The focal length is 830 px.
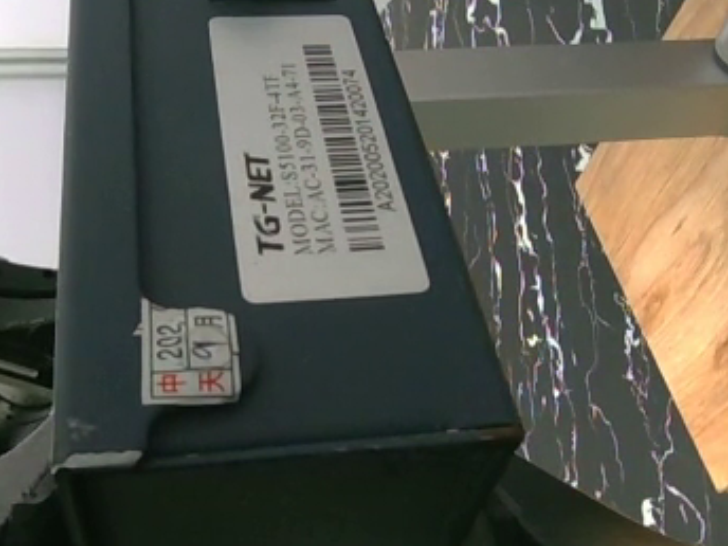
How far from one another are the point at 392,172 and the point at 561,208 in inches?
21.72

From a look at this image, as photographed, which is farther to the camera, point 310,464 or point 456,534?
point 456,534

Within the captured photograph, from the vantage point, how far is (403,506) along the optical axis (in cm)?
8.5

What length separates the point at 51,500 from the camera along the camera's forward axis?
86 mm

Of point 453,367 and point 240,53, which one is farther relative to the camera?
point 240,53

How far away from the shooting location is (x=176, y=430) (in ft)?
0.234

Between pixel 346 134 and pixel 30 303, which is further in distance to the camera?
pixel 30 303

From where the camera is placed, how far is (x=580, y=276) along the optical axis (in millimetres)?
605

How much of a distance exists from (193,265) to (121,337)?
0.011m

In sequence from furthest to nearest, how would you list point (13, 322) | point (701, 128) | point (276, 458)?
1. point (13, 322)
2. point (701, 128)
3. point (276, 458)

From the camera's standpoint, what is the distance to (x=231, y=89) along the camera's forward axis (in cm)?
9.9

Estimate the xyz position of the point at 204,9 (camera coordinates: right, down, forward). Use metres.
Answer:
(-0.021, -0.035, 0.109)

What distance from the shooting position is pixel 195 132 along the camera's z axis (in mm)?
94

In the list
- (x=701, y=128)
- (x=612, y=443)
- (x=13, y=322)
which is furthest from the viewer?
(x=612, y=443)

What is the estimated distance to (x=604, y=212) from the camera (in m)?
0.549

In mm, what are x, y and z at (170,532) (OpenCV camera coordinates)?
(-19, 26, 80)

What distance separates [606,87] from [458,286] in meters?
0.259

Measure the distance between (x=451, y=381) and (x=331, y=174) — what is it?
1.10 inches

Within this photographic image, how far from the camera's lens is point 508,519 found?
86mm

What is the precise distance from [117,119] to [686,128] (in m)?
0.297

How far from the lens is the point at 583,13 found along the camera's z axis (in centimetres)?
59.1

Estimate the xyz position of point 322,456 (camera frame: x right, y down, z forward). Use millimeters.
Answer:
(-4, 16, 74)
